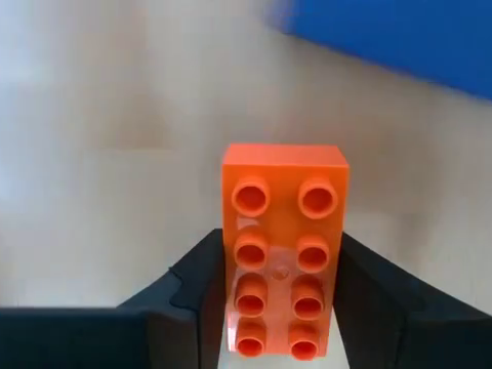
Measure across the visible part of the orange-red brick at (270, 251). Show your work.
True size ≈ 3.0 cm
Edge pixels: (224, 250), (338, 253)
Apparent size = √((338 − 224)² + (253 − 250)²) = 114 px
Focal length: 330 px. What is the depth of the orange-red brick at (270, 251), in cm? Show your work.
Distance = focal length × true size ÷ apparent size = 330 × 3.0 ÷ 114 = 8.7 cm
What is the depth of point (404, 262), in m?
0.141
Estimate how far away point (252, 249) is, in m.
0.089
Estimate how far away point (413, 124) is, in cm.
11.7
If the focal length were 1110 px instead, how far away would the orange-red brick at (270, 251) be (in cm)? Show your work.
Distance = focal length × true size ÷ apparent size = 1110 × 3.0 ÷ 114 = 29.2 cm
